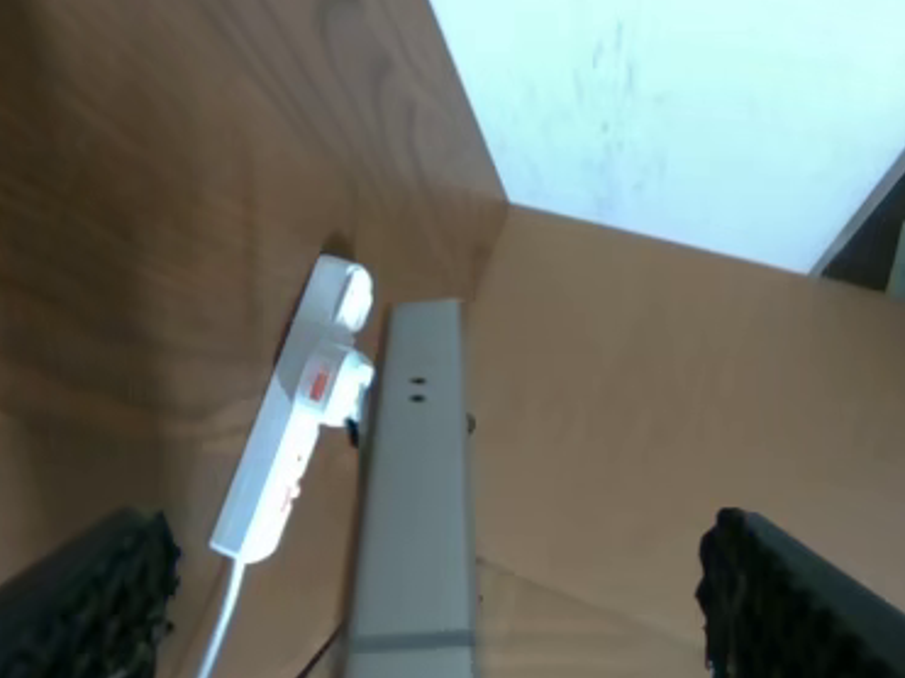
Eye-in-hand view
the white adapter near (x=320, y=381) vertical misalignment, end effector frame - down by 21.2 centimeters
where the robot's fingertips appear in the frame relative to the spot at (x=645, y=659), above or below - above
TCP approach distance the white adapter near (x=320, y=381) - 35.2 centimeters
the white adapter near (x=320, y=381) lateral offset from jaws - left by 7.8 centimeters
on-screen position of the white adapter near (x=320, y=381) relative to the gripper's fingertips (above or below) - above
